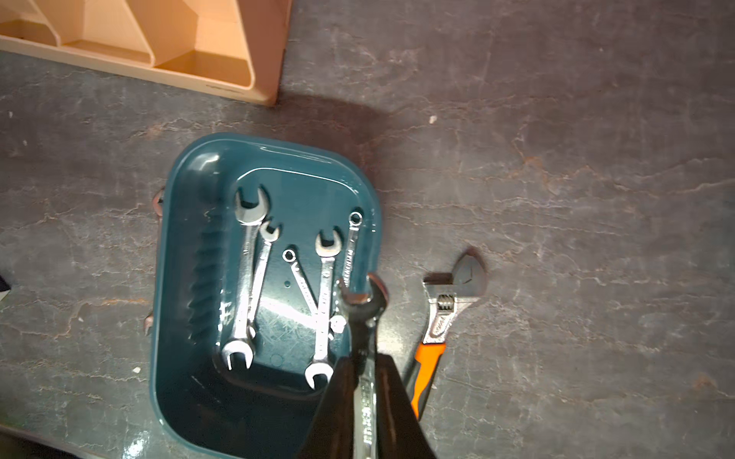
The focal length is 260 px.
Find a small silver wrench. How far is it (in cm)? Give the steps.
Position in the image: (320, 367)
Edges: (318, 374), (327, 246)
Size in pixels = sqrt((327 - 318)^2 + (374 - 246)^2) = 128 px
Physical size: about 12.2 cm
Distance from the camera = focal length * physical size / size in pixels = 260 * 12.2 / 128 = 24.8 cm
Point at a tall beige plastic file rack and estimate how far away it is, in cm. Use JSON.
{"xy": [210, 46], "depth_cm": 23.6}
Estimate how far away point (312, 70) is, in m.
0.241
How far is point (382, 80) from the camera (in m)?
0.239
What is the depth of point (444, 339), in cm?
25.0
